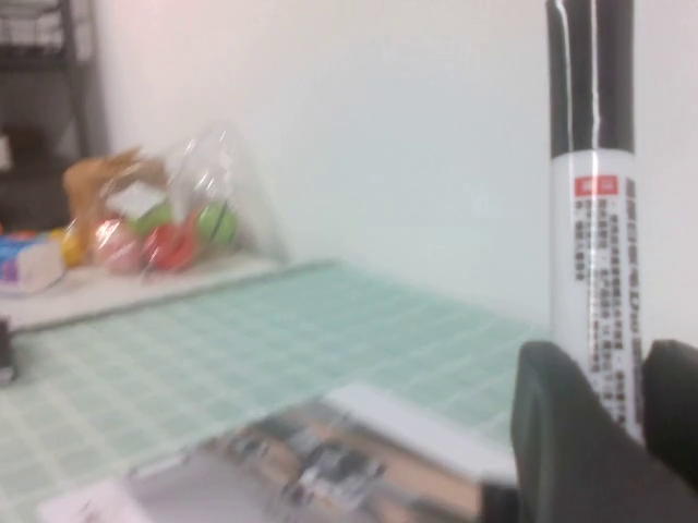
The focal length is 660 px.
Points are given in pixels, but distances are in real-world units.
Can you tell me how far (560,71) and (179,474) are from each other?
41.9cm

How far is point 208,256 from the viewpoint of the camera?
1.06 m

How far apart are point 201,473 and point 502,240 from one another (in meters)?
0.45

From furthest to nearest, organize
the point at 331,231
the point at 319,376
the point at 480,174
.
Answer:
the point at 331,231
the point at 480,174
the point at 319,376

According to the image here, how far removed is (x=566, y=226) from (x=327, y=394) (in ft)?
1.59

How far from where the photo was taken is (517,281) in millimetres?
764

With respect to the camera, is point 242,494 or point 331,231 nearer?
point 242,494

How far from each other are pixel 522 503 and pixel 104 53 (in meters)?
1.59

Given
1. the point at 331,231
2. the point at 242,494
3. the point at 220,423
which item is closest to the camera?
the point at 242,494

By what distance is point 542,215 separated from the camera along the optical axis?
0.72m

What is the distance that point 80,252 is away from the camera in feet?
3.41

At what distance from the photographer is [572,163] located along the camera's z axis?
0.11 meters

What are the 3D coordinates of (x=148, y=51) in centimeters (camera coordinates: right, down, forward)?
(-38.3, -43.7, 133.1)

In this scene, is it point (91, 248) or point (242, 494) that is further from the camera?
point (91, 248)

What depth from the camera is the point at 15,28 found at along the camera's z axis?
1.55 meters

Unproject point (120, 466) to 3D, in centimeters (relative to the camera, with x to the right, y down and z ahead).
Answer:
(-15.7, 14.2, 47.6)

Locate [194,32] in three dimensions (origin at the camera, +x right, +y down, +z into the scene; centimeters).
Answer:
(-26.0, -42.4, 118.5)

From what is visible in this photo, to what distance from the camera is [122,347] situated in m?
0.70

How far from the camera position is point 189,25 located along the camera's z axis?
1.19m

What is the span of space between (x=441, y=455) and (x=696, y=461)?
402 millimetres

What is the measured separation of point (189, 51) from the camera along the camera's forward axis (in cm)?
120.9

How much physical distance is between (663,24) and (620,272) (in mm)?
583

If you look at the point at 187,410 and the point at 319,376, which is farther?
the point at 319,376
